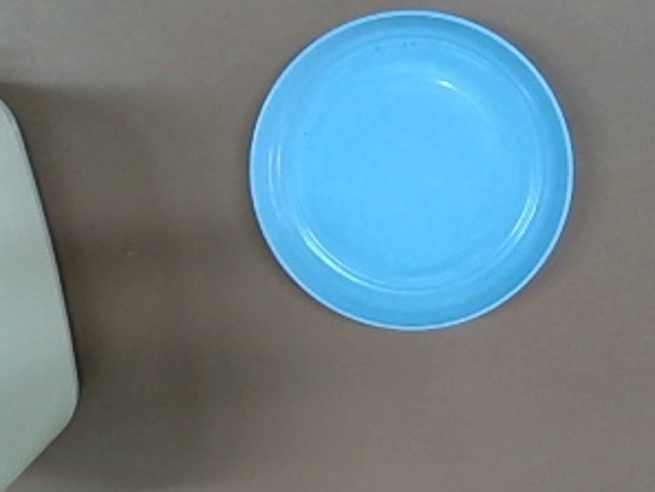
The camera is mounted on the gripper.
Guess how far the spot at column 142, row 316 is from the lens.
Approx. 58.9 centimeters
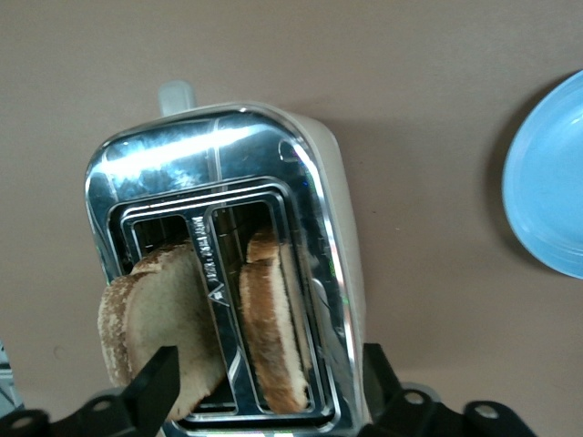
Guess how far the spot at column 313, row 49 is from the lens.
Approx. 34.1 centimeters
